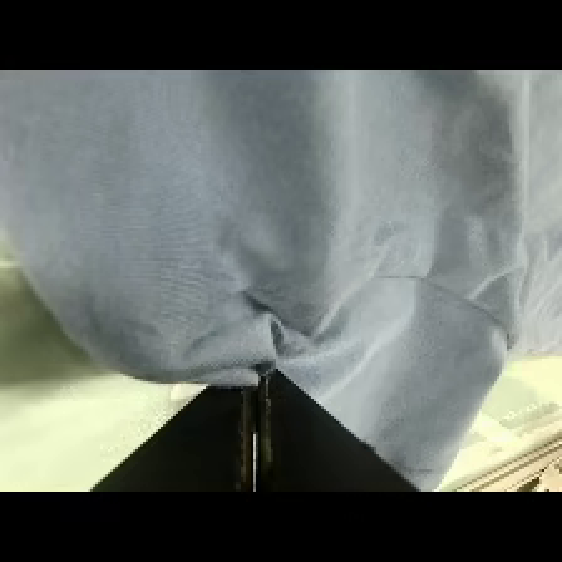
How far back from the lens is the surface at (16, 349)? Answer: about 0.125 m
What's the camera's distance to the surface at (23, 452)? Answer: about 0.145 m
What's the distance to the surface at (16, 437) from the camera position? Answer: about 0.140 m
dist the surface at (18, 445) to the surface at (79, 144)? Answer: about 0.077 m
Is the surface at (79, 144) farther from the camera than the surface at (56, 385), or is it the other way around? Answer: the surface at (56, 385)
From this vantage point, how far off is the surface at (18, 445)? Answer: about 0.142 m
